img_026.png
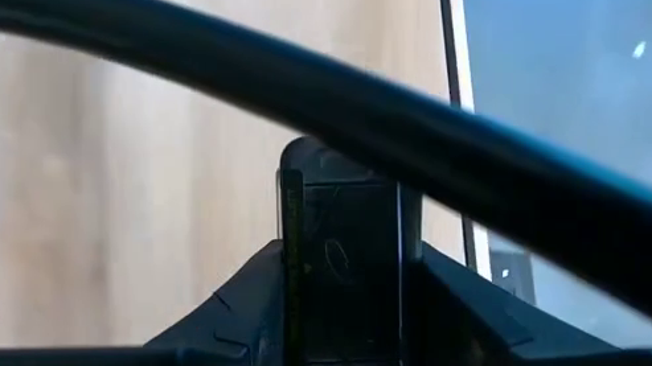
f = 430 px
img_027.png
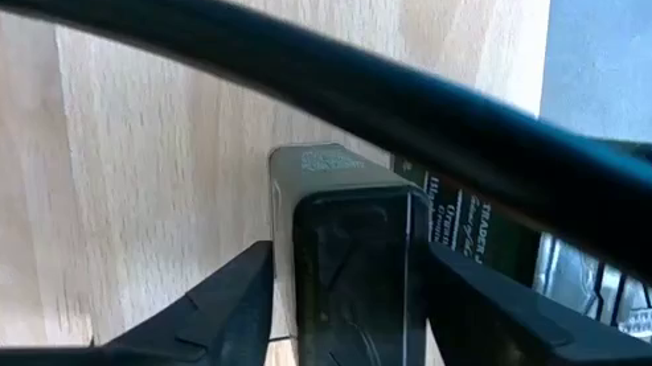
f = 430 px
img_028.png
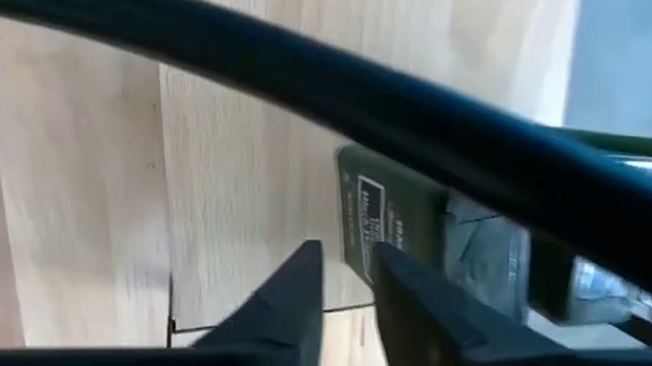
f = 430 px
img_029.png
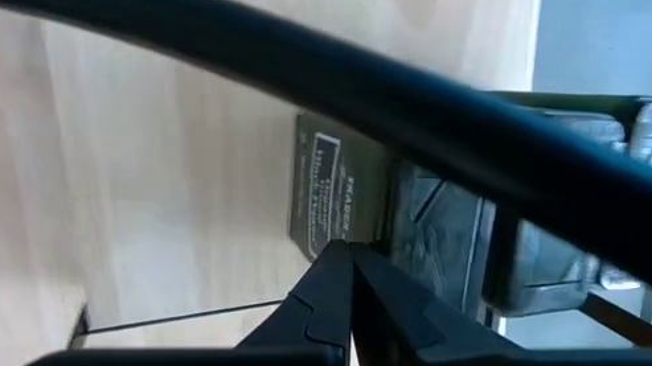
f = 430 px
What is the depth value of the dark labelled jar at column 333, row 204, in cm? 13.1 cm.
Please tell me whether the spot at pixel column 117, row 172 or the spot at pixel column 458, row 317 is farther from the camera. I think the spot at pixel column 117, row 172.
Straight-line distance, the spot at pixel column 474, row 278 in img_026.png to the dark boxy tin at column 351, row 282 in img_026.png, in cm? Roughly 2.4 cm in a straight line.
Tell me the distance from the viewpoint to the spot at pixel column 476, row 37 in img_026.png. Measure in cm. Roughly 152.4 cm from the viewpoint.
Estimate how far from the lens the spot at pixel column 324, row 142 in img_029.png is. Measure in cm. Depth: 13.8 cm.
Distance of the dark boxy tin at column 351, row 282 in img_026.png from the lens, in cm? It's roughly 8.7 cm from the lens.
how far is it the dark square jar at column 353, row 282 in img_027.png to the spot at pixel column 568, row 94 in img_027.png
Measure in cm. Looks like 127.4 cm.
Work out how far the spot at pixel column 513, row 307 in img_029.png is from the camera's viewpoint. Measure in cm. 11.9 cm from the camera.
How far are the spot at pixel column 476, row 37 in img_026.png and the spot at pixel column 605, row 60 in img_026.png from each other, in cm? It's about 54.7 cm.
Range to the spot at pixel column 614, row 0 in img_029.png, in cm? Approximately 121.1 cm.
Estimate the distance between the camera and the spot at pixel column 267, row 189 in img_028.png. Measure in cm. That's 18.2 cm.
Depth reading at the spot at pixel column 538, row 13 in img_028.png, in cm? About 20.4 cm.
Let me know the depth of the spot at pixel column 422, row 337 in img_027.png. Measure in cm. Roughly 10.3 cm.
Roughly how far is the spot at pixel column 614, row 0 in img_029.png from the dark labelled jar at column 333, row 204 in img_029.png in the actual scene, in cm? It comes to 143.8 cm.
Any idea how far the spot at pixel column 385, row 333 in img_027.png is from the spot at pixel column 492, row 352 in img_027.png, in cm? Approximately 3.1 cm.
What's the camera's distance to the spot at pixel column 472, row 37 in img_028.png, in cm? The spot at pixel column 472, row 37 in img_028.png sits about 19.6 cm away.
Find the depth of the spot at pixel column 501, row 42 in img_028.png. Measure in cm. The depth is 20.1 cm.
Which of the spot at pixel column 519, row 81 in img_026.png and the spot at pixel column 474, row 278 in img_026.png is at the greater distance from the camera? The spot at pixel column 519, row 81 in img_026.png is deeper.
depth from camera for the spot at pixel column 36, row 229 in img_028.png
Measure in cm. It's 19.7 cm away.
